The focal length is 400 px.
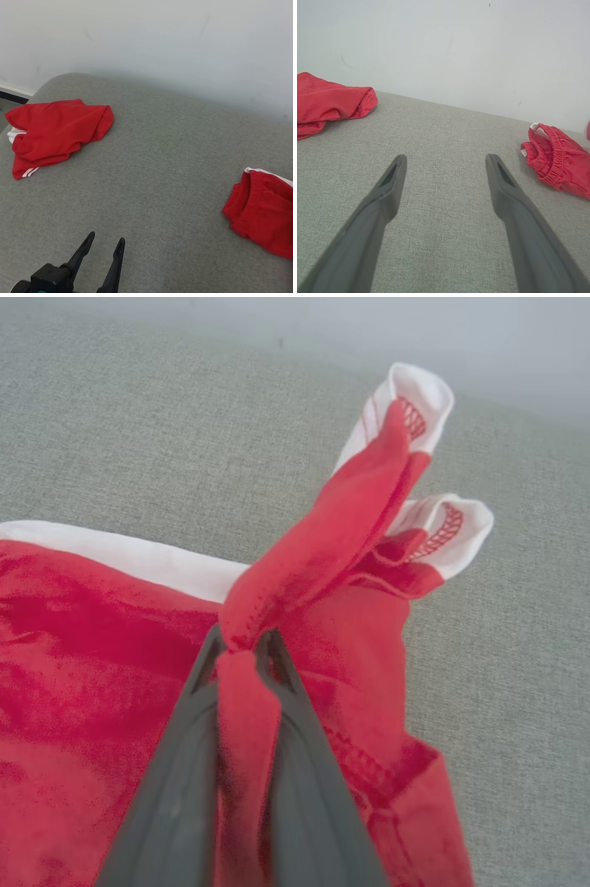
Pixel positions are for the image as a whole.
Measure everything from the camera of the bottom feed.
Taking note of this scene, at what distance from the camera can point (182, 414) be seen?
0.238 meters

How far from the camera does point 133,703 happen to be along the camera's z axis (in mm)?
144

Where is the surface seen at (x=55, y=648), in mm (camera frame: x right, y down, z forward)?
(-92, 21, 144)

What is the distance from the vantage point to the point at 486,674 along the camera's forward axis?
0.649 ft

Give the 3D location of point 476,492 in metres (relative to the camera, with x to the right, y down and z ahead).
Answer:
(0.105, -0.057, 0.244)

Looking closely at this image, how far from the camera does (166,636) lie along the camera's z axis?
15.4cm

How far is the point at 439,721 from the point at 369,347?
0.368m

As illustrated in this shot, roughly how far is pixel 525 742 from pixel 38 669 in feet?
0.701

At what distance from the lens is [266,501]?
218 mm

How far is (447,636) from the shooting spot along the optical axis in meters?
0.202

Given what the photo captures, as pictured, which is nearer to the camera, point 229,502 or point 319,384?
point 229,502

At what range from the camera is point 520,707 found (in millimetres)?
194

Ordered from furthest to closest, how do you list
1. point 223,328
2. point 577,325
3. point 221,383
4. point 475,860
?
point 223,328 > point 577,325 > point 221,383 > point 475,860

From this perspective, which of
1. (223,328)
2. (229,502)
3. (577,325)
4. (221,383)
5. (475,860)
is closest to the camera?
(475,860)

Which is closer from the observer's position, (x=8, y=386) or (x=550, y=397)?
(x=8, y=386)

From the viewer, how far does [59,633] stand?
0.147m

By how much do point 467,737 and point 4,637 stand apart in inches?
7.92

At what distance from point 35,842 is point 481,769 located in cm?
18.5

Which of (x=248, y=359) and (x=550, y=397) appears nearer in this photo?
(x=248, y=359)

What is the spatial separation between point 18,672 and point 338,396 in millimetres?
239

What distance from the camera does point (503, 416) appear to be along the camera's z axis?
10.98 inches

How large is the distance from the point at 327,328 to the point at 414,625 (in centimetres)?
33.0

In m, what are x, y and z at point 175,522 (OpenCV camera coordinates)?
(-0.062, -0.036, 0.205)
